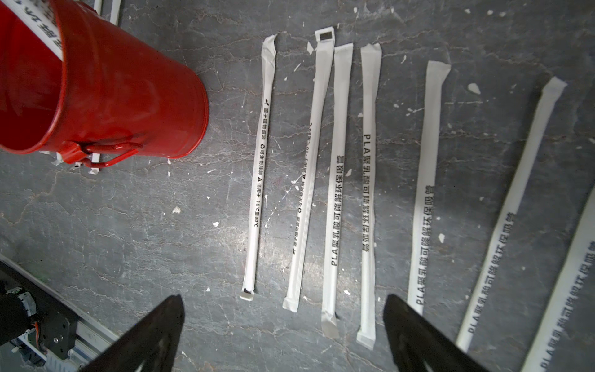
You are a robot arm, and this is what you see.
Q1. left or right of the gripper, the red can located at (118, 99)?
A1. Should be left.

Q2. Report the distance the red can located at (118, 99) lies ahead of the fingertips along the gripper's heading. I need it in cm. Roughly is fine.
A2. 8 centimetres along the approach axis.

